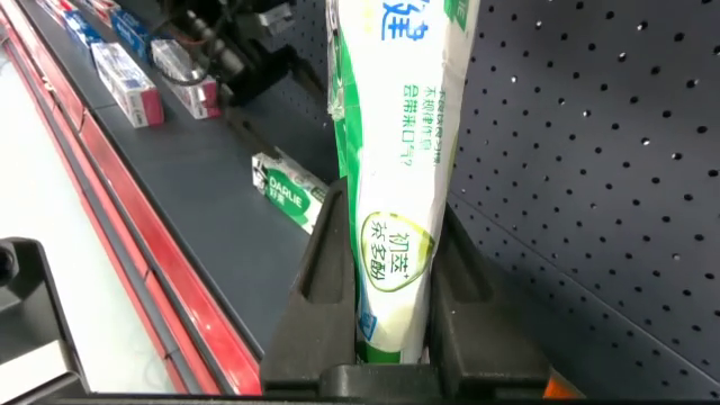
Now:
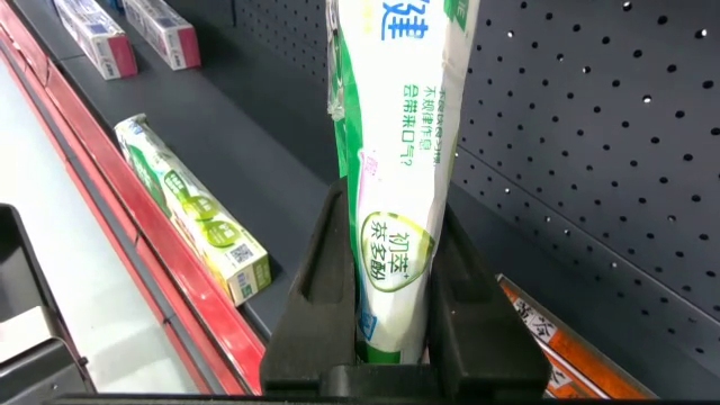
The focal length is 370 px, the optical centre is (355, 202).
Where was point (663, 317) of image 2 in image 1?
[656, 369]
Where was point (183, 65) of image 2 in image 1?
[205, 115]
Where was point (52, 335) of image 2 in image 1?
[67, 369]
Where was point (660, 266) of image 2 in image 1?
[649, 318]
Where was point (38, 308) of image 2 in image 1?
[56, 342]
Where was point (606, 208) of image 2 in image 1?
[597, 261]
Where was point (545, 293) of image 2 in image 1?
[540, 341]
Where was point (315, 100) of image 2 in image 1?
[325, 149]
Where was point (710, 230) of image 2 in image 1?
[694, 286]
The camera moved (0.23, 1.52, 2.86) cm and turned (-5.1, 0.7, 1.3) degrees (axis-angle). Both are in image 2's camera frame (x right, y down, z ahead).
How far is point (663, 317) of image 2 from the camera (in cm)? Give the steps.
Same point in image 1: (656, 369)
Lens distortion: small
Corrected for the turn = (656, 369) rotated by (5.1, -0.7, -1.3) degrees = (642, 323)
Disparity in x = 642 - 663 = -21 px
Pixels from centre = 642 - 355 = 287 px
Depth = (focal length · move right - pixels from centre · move ahead) / disparity = (370 · 0.23 - 287 · 2.86) / (-21) = (85.1 - 820.82) / (-21) = -735.72 / (-21) = 35.0 cm
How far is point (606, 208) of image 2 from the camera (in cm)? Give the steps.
Same point in image 1: (597, 261)
Lens distortion: small
Corrected for the turn = (597, 261) rotated by (5.1, -0.7, -1.3) degrees = (589, 222)
Disparity in x = 589 - 606 = -17 px
Pixels from centre = 589 - 355 = 234 px
Depth = (focal length · move right - pixels from centre · move ahead) / disparity = (370 · 0.23 - 234 · 2.86) / (-17) = (85.1 - 669.24) / (-17) = -584.14 / (-17) = 34.4 cm
